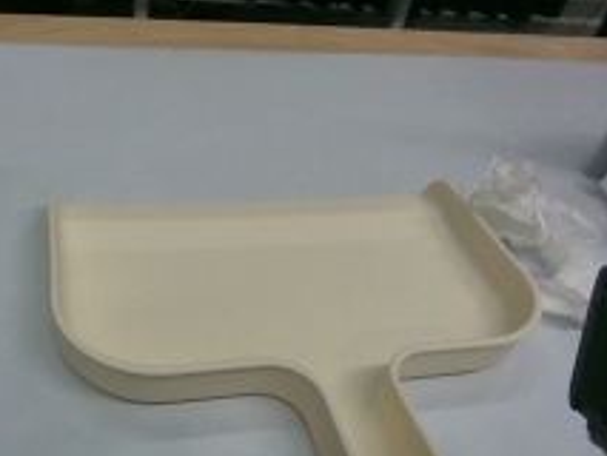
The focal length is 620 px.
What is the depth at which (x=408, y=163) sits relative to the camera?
1.090 feet

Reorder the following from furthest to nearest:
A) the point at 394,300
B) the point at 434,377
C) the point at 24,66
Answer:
the point at 24,66, the point at 394,300, the point at 434,377

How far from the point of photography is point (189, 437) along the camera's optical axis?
17.9cm

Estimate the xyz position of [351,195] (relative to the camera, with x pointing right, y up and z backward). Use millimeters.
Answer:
(21, 15, -299)

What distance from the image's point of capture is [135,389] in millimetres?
181

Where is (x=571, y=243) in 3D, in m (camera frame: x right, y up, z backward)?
(0.121, -0.008, -0.304)

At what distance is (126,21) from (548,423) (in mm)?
384

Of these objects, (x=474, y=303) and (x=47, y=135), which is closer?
(x=474, y=303)

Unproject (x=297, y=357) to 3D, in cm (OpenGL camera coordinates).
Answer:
(-0.3, -4.4, -21.1)

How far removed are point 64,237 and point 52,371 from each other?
2.40 inches

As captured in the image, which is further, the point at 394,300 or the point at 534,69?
the point at 534,69

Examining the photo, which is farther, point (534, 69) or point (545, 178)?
point (534, 69)

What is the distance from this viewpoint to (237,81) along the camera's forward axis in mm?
369

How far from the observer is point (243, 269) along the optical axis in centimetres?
24.0

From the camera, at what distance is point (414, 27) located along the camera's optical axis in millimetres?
2350

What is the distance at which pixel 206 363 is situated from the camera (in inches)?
7.24

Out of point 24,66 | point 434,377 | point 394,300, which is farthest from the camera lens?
point 24,66

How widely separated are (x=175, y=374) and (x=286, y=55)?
0.280 metres

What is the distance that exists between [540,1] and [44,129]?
8.857 ft

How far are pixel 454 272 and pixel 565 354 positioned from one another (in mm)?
50

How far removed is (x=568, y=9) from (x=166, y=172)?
9.193ft

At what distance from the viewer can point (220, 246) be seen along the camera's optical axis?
0.247 meters

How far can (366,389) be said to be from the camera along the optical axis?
20.7 cm
